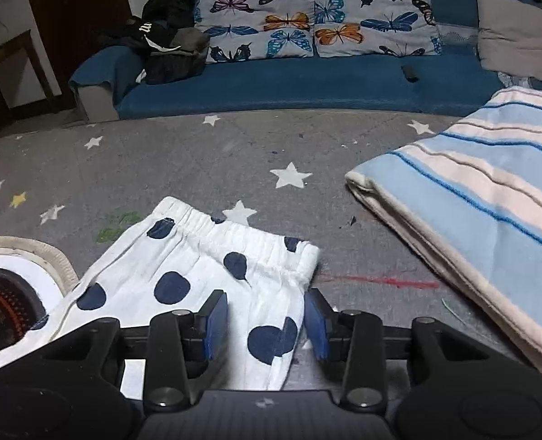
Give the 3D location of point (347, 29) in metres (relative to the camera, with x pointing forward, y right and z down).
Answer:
(1.295, 0.341, -0.841)

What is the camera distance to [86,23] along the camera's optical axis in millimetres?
1801

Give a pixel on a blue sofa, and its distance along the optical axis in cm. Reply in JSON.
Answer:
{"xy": [288, 83], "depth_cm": 112.9}

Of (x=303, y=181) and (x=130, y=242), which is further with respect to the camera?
(x=303, y=181)

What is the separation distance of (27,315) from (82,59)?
2.518 m

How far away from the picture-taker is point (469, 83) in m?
1.058

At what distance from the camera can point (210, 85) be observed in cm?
118.6

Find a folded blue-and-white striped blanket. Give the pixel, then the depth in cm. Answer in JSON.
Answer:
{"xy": [514, 211], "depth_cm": 14.5}

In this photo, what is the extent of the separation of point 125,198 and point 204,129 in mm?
107

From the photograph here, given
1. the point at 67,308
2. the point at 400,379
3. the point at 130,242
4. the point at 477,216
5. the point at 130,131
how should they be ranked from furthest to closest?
the point at 130,131, the point at 130,242, the point at 67,308, the point at 477,216, the point at 400,379

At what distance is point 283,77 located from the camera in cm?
116.9

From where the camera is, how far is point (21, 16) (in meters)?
1.619

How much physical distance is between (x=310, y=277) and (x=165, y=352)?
11.5 centimetres

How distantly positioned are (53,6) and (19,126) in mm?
1132

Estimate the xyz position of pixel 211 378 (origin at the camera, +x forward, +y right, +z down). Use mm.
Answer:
(146, -28, 76)

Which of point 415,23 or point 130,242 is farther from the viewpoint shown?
point 415,23

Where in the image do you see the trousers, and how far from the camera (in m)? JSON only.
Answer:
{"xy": [192, 265], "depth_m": 0.196}

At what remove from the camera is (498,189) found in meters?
0.160

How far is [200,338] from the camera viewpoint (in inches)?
3.92

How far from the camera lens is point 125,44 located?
1201 millimetres
